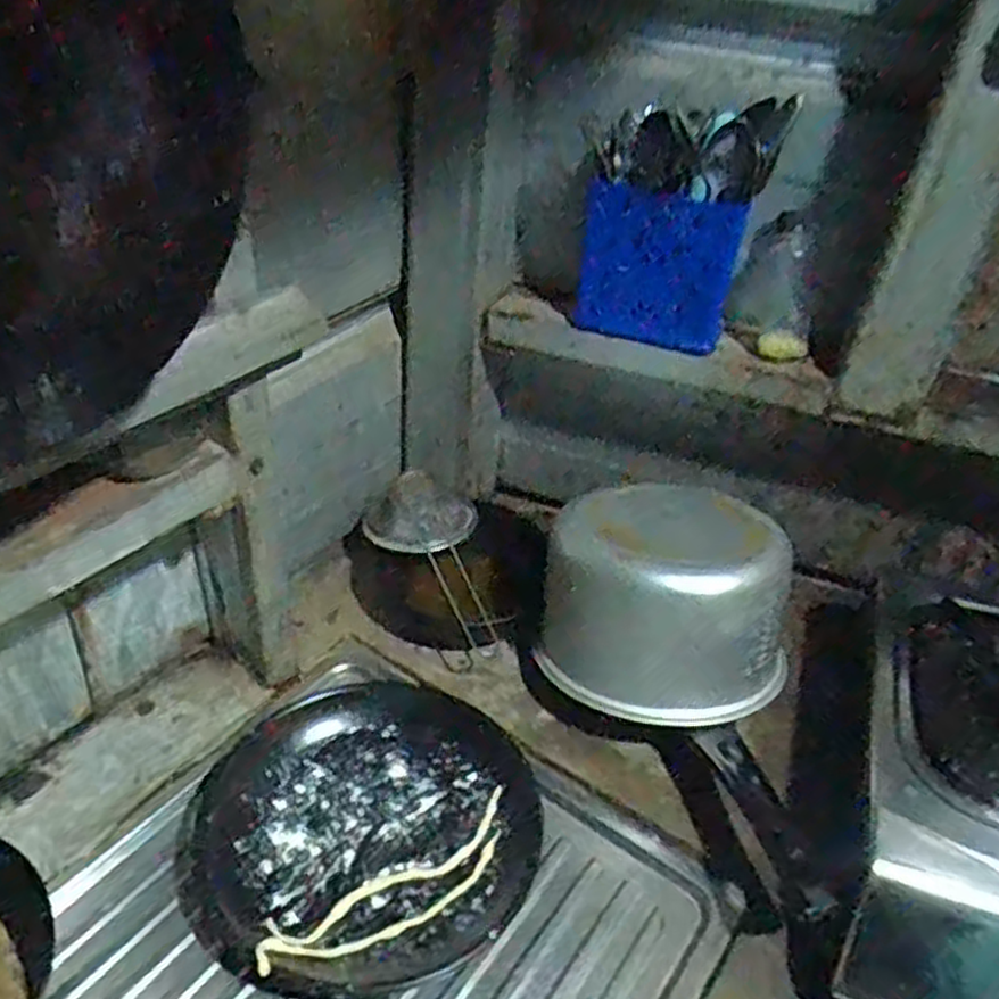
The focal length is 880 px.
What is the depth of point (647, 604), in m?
0.746
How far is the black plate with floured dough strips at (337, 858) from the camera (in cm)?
70.5
